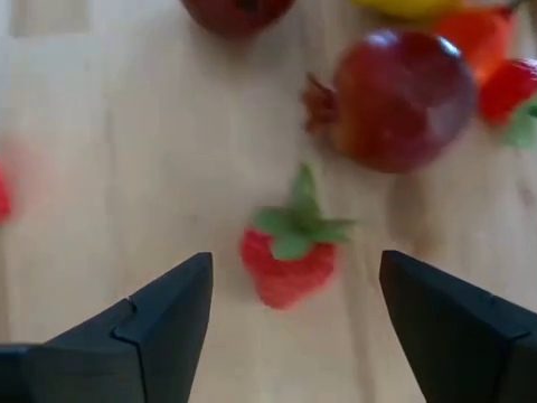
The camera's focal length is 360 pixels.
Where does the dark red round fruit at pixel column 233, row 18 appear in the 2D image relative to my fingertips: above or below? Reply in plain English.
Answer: In the 2D image, the dark red round fruit at pixel column 233, row 18 is above the fingertips.
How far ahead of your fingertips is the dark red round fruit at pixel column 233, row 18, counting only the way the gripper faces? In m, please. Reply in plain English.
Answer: Depth-wise, along the approach, the dark red round fruit at pixel column 233, row 18 lies in front of the fingers by 0.037 m.
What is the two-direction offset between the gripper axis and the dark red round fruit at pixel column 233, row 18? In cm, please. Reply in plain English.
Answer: The in-plane displacement from the gripper axis to the dark red round fruit at pixel column 233, row 18 amounts to 2.3 cm left and 7.0 cm up.
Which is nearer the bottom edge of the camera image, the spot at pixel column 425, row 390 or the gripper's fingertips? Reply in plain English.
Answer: The spot at pixel column 425, row 390 is nearer the bottom of the camera image than the gripper's fingertips.
